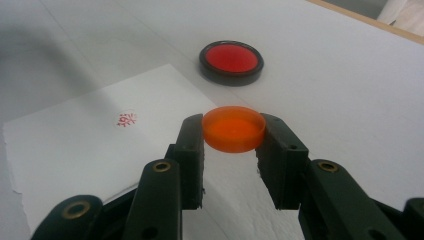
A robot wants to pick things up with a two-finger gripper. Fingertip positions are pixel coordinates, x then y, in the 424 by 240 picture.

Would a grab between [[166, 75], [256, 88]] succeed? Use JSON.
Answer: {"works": false, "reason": "slips"}

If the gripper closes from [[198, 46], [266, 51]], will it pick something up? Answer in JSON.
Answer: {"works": false, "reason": "slips"}

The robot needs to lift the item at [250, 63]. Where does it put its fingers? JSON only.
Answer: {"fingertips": [[189, 59], [271, 71]]}

